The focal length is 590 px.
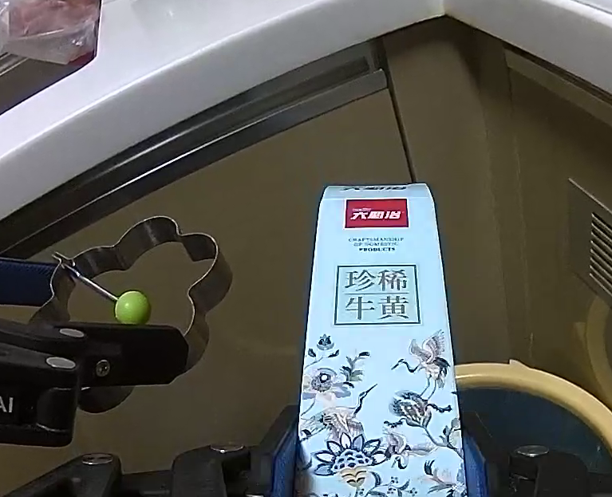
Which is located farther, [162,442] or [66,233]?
[162,442]

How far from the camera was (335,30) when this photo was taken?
36.7cm

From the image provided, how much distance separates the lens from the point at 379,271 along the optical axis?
15.9 cm

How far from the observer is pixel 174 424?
0.518m

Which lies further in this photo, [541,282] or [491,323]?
[491,323]

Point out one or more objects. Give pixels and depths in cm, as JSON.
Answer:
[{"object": "carton", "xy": [380, 356], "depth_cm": 13.8}]

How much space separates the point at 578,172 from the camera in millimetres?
349

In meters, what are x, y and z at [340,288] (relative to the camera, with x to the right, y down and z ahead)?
(0.009, 0.010, 0.156)

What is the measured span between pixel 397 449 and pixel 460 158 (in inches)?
14.91

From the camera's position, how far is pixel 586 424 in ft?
1.422

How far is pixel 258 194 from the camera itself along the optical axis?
16.70 inches

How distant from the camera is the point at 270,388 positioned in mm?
532

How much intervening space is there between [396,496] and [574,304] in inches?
14.63

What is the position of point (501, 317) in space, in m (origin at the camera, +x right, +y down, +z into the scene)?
(0.197, 0.070, 0.583)

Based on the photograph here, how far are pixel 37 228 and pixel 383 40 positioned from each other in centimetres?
26.5

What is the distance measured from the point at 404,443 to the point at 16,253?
34.8cm

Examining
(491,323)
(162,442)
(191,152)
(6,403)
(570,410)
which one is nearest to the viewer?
(6,403)

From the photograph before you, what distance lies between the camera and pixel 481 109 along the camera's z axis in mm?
444
